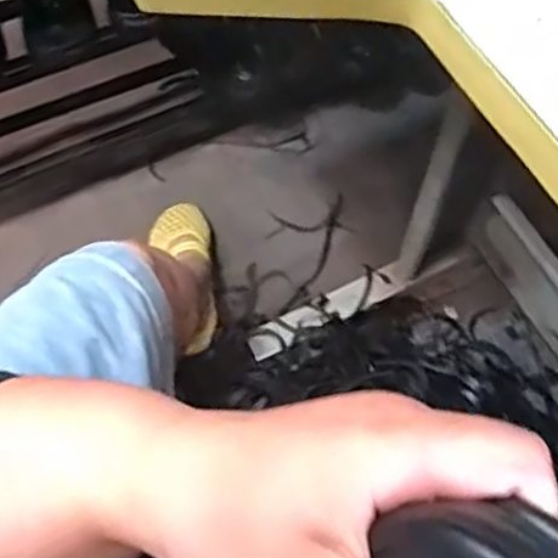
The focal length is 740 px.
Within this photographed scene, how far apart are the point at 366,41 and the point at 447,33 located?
0.663 metres

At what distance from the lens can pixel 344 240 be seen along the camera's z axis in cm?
116.6

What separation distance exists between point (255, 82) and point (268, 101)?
70 millimetres

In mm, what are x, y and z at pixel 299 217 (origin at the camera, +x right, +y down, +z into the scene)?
(33, -104, 1201)

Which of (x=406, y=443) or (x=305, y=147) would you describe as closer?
(x=406, y=443)

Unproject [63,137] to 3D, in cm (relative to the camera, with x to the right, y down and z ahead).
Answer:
(-37.5, -24.8, 126.5)

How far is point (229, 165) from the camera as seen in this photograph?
1.243 m

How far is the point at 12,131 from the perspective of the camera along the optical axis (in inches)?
46.34

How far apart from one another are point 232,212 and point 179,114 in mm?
181

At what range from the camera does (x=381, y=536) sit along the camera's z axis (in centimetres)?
20.8

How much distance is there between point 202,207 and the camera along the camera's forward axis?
122.3 centimetres

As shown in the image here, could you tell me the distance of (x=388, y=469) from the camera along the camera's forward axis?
0.206 m

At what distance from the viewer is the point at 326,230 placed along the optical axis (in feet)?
3.882

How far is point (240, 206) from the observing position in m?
1.216

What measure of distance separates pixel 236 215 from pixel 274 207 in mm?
63

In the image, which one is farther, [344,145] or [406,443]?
[344,145]

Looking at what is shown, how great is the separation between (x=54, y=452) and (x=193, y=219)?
36.00 inches

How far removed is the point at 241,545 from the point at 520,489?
0.077 m

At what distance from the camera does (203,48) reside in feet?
3.730

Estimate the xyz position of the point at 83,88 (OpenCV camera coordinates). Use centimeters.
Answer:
(-31.0, -30.4, 114.1)
